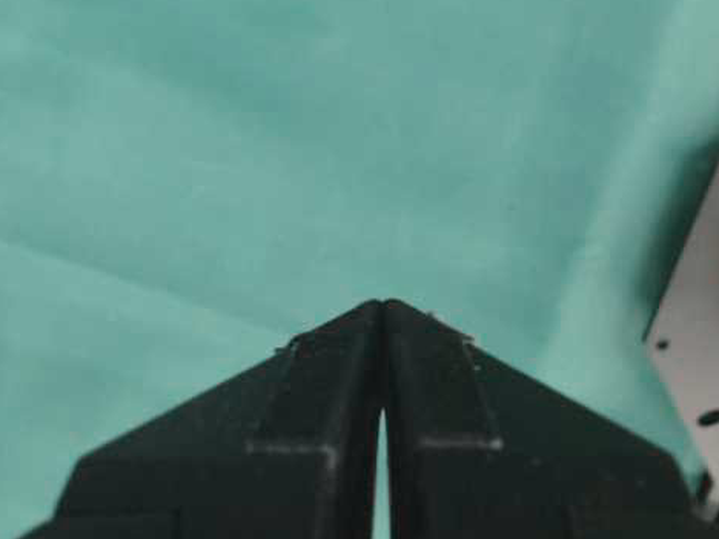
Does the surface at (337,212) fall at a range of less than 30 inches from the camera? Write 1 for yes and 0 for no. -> 1
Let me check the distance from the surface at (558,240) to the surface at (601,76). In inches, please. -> Around 2.3 inches
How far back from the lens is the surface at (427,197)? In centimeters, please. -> Around 35.4 centimeters
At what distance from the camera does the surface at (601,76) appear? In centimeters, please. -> Around 33.1 centimeters
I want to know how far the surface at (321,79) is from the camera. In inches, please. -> Around 13.5 inches
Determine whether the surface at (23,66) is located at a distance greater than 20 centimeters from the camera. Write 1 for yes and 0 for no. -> 1
